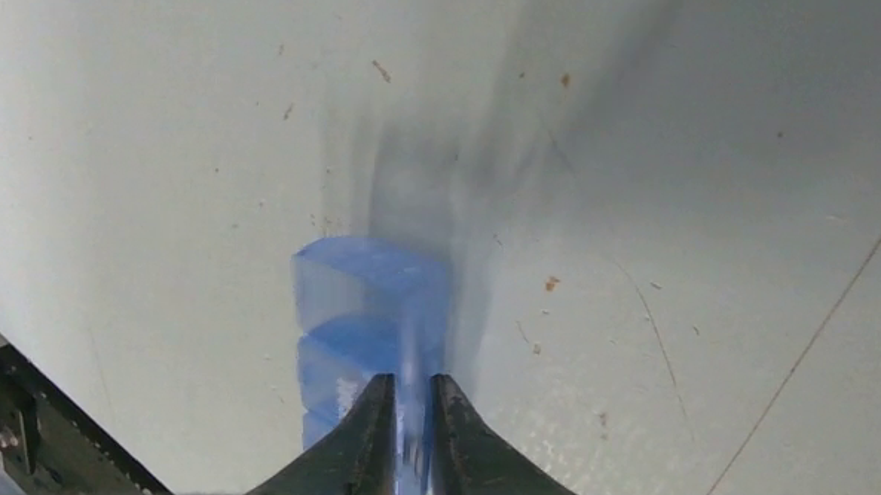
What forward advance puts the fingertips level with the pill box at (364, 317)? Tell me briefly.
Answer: The pill box at (364, 317) is 2.1 centimetres ahead.
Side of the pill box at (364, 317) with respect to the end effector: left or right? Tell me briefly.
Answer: Should be left.
